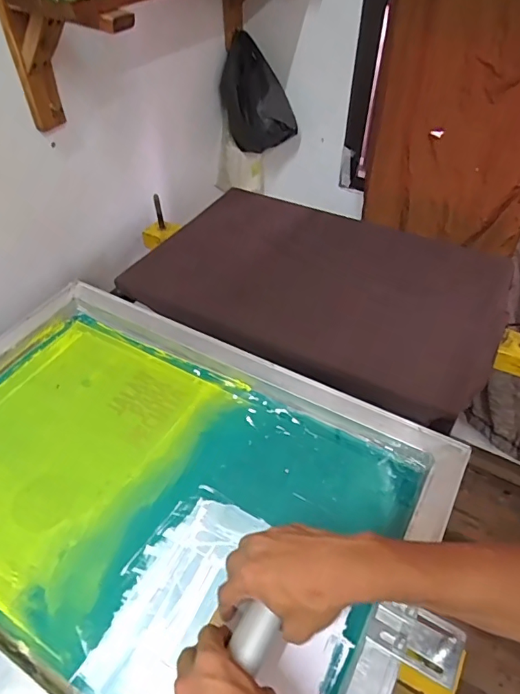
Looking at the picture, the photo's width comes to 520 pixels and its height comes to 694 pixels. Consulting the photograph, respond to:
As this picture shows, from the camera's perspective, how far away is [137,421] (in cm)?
64.5

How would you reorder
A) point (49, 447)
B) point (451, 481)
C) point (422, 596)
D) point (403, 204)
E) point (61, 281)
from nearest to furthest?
point (422, 596), point (451, 481), point (49, 447), point (61, 281), point (403, 204)

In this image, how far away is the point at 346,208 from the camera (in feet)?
4.226

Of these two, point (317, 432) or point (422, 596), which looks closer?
point (422, 596)

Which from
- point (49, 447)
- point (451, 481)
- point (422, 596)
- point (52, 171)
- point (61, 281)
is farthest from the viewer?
point (61, 281)

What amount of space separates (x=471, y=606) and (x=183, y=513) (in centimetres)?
32.4

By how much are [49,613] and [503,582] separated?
16.73 inches

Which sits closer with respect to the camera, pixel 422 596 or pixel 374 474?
pixel 422 596

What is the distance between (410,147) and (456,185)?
136 millimetres

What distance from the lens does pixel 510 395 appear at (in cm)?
129.0

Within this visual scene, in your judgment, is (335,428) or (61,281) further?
(61,281)

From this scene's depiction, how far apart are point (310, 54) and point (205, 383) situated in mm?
804

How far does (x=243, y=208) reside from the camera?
99.8cm

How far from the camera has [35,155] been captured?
2.725 ft

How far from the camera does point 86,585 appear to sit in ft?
1.647

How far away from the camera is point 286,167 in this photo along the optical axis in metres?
1.261

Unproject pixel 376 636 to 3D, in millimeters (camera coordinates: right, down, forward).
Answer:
(108, 269, 445)

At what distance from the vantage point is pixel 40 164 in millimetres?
846

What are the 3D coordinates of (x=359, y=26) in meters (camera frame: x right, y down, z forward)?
(0.198, -0.635, 0.946)

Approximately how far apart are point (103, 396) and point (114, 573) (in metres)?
0.249

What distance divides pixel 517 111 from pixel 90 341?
91.7 centimetres

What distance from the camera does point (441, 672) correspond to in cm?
42.3

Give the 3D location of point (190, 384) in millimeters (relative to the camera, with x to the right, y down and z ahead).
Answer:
(-99, 54, 680)
